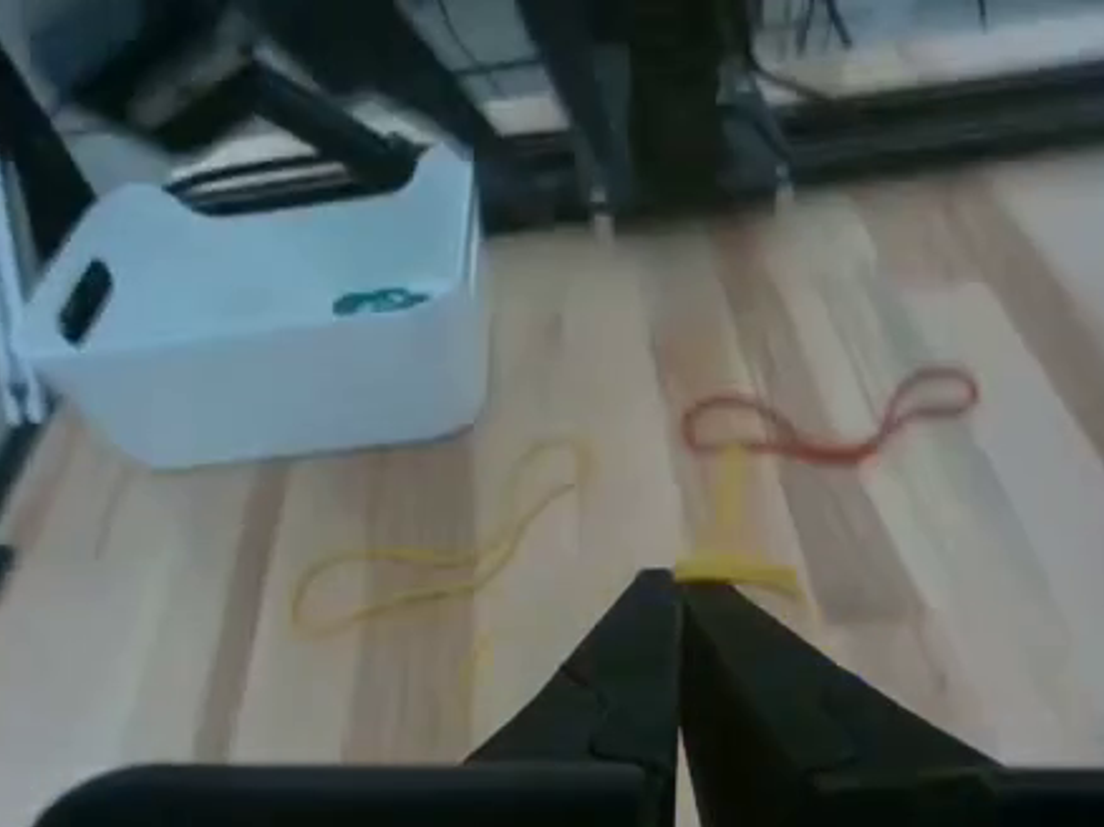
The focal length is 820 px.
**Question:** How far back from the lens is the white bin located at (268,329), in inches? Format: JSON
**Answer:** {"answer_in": 12.8}

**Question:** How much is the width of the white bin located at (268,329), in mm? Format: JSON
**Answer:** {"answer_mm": 197}

